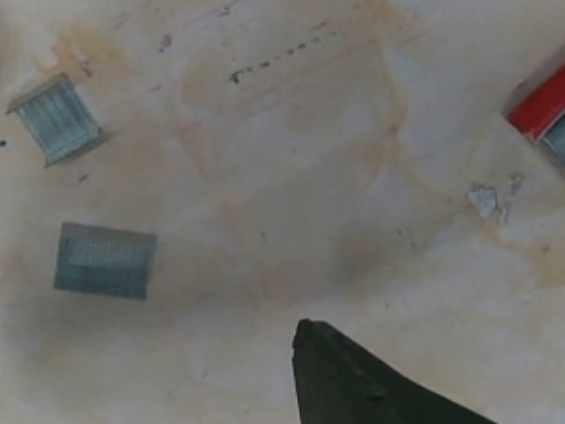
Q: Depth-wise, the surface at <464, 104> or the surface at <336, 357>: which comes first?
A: the surface at <336, 357>
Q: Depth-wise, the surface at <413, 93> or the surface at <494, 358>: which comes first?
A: the surface at <413, 93>
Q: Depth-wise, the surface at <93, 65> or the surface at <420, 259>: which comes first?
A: the surface at <93, 65>
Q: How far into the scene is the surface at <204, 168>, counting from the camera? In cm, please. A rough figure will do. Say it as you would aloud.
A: fifteen centimetres
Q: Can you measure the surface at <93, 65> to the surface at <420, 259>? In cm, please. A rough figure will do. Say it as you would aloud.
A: eight centimetres
